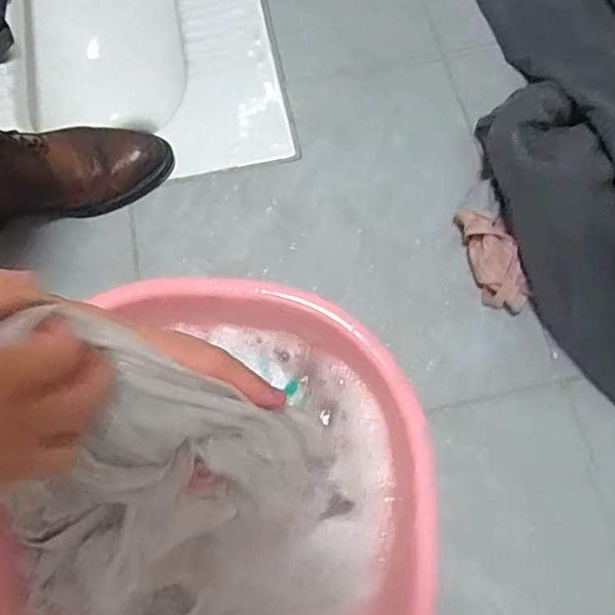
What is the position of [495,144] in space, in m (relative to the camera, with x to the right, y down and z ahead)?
(0.197, -0.173, 0.583)

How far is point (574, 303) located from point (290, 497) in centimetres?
35.2

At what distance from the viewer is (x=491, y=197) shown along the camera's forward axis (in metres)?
0.612

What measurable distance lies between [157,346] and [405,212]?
36.2cm

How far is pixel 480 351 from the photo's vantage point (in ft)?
1.963

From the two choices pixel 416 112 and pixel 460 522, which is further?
pixel 416 112

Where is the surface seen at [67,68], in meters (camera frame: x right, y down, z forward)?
(-0.425, -0.424, 0.955)

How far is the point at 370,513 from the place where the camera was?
49.2 cm

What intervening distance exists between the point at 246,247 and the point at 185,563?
0.299m

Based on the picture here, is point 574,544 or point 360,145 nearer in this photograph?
point 574,544

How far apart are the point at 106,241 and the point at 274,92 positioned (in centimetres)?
26.3

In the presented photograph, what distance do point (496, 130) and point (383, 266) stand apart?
7.42 inches

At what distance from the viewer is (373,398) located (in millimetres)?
492

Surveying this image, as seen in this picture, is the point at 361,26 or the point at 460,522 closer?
the point at 460,522

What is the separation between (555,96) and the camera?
575 mm

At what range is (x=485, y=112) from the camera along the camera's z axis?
63.4 cm

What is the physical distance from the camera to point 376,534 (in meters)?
0.489

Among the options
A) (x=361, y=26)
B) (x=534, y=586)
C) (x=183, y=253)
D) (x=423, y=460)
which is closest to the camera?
(x=423, y=460)

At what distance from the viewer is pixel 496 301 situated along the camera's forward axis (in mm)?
598

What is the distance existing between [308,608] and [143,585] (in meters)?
0.130

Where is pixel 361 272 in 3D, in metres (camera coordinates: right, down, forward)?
(0.058, -0.042, 0.626)

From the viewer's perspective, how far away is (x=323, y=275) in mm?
627

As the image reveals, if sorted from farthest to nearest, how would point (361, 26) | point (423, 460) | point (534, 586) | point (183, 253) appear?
point (361, 26) > point (183, 253) > point (534, 586) > point (423, 460)
